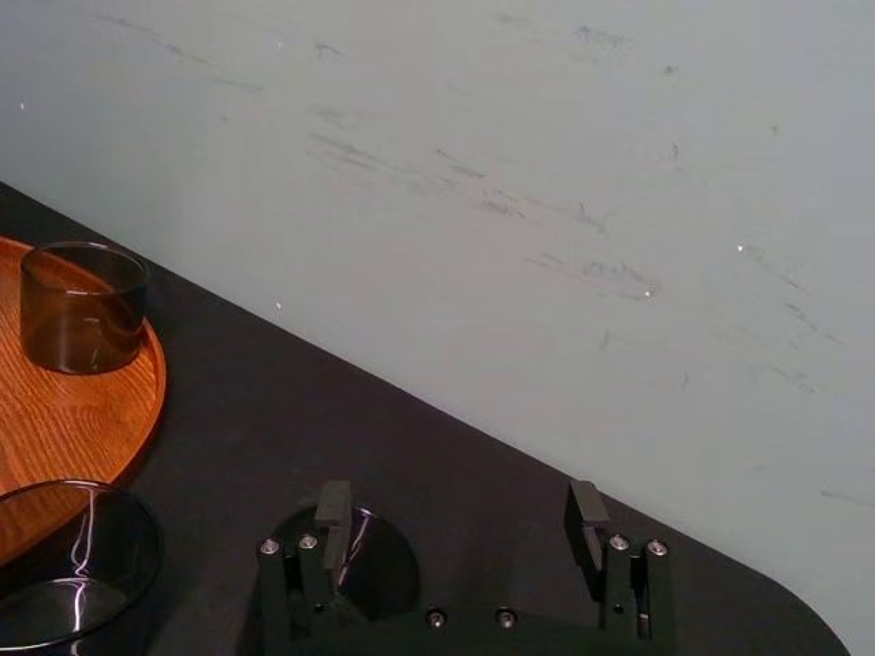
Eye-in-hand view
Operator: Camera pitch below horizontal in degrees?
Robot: 25°
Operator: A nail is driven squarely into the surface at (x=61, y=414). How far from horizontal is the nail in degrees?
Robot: 88°
